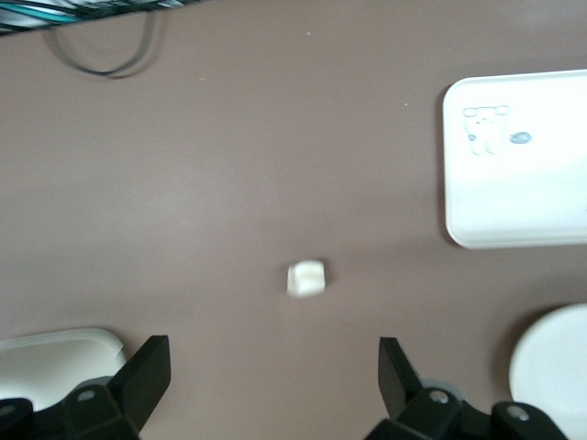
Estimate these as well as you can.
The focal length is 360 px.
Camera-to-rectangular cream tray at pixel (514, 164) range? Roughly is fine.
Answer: 0.47 m
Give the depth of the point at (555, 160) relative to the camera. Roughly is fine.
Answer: 0.47 m
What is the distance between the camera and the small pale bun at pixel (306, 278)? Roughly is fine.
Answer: 0.48 m
